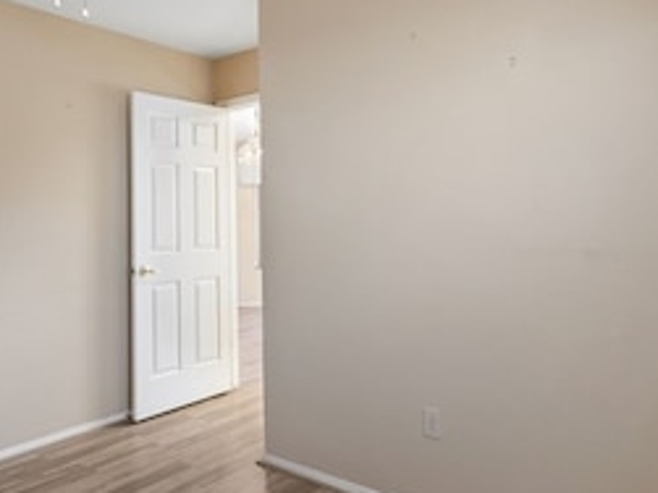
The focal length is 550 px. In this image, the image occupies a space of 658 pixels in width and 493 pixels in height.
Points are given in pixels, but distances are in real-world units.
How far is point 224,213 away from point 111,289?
3.27 feet

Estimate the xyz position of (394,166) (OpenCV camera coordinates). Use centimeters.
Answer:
(24, -34, 245)

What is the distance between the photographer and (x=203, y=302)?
12.4ft

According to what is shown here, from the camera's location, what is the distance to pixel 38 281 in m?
2.92

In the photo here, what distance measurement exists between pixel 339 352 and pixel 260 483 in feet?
2.45

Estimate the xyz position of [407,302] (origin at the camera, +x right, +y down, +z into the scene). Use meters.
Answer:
(0.29, 0.25, 2.43)

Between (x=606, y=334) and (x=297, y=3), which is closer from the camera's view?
(x=606, y=334)

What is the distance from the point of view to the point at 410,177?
2.41 meters

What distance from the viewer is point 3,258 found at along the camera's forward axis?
9.05 feet

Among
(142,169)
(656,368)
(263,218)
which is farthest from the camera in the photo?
(142,169)

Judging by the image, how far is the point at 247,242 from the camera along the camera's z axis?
25.3 feet

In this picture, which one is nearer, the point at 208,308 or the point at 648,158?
the point at 648,158

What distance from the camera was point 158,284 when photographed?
345cm

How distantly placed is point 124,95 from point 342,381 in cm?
223

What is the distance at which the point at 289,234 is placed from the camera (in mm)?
2780

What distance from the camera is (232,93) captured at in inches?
155

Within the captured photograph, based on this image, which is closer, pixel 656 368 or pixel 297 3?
pixel 656 368

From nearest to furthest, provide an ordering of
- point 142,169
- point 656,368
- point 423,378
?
point 656,368, point 423,378, point 142,169

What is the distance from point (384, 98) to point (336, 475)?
68.9 inches

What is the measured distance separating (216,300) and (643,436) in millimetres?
2687

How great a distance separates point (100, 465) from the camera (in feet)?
8.82

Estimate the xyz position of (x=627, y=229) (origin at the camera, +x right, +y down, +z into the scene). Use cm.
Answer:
(94, -5, 198)

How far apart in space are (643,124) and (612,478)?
1.18 m
